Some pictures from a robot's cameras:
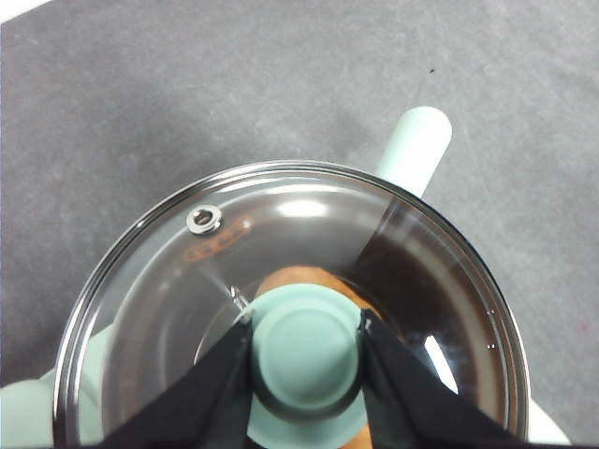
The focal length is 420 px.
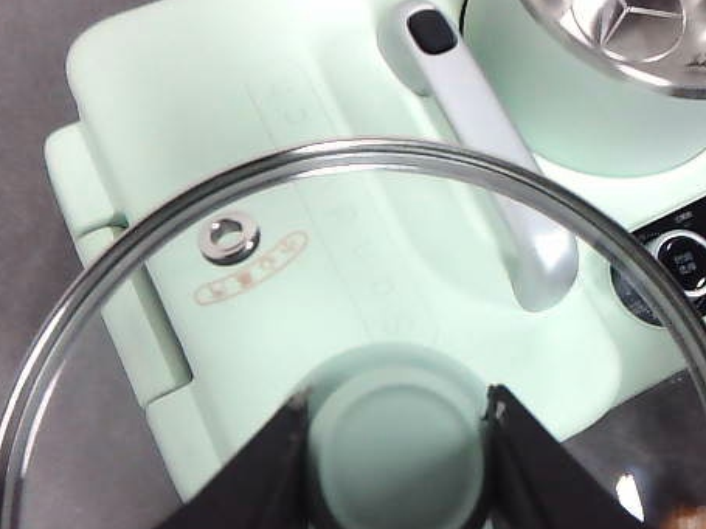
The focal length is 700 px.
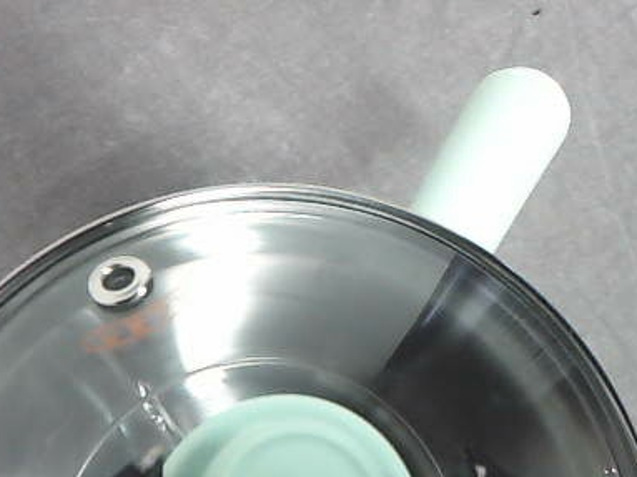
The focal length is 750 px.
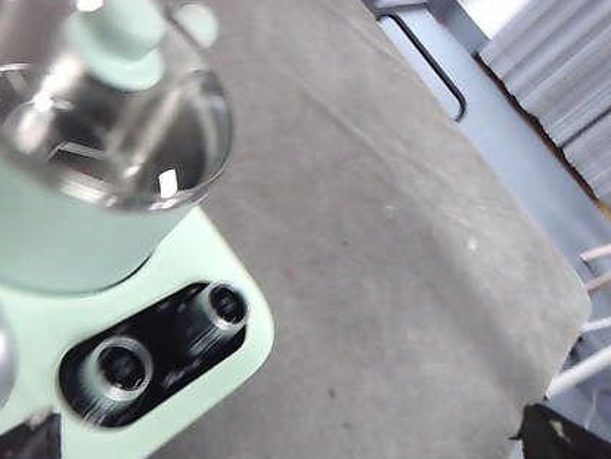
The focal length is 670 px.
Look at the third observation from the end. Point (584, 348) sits 29.2 centimeters from the camera.
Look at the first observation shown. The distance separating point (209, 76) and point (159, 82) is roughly 4.4 centimeters.
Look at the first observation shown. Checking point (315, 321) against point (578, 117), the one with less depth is point (315, 321).
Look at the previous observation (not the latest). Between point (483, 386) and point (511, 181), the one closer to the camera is point (483, 386).
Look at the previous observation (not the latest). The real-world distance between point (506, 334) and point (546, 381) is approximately 1.4 centimeters.
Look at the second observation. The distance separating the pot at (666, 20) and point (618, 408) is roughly 20.3 centimeters.
